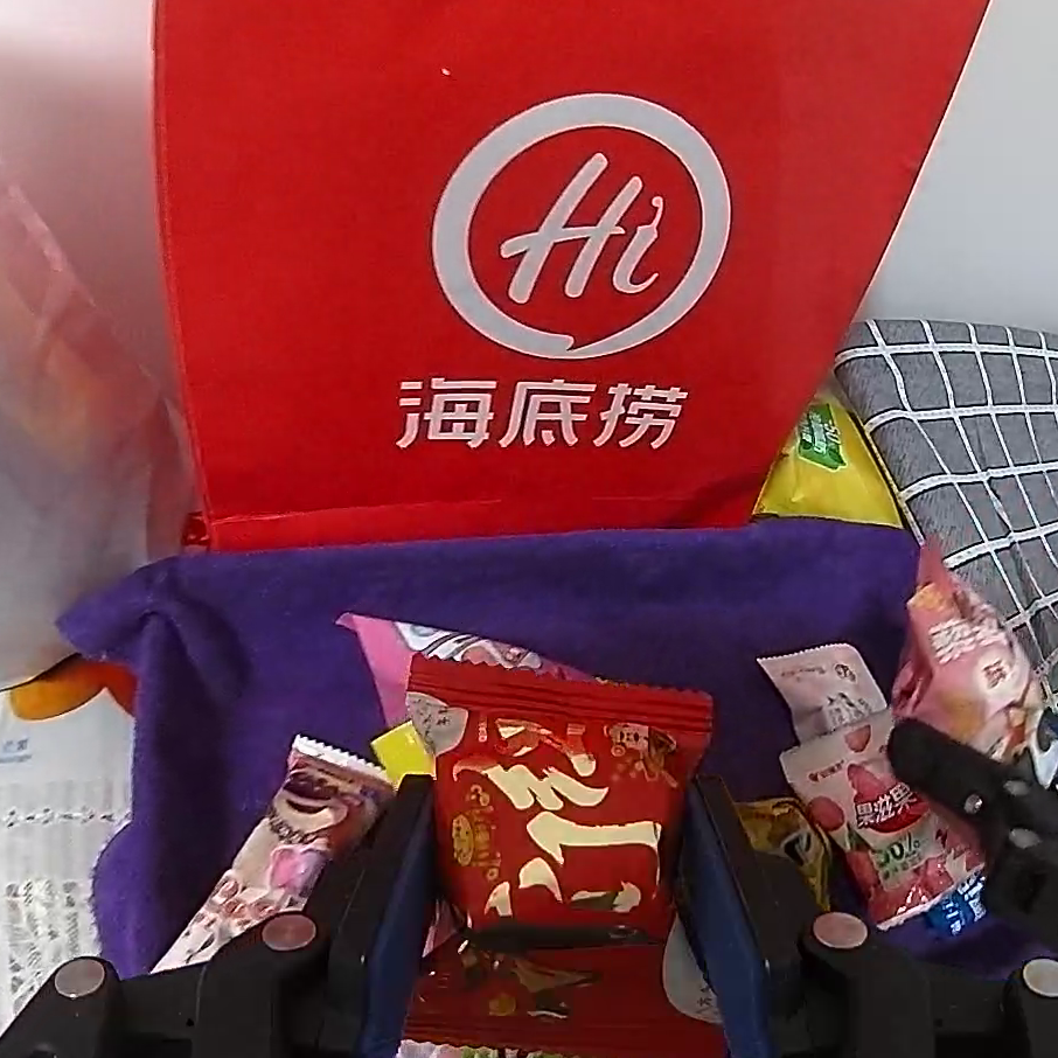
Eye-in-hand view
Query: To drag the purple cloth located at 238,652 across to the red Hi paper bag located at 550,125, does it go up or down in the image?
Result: up
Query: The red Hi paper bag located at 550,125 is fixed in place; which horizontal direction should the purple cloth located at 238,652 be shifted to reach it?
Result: right
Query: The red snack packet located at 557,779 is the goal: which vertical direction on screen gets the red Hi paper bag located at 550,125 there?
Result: down
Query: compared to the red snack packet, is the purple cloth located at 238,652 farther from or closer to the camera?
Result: farther
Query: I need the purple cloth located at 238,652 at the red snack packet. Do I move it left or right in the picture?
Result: right
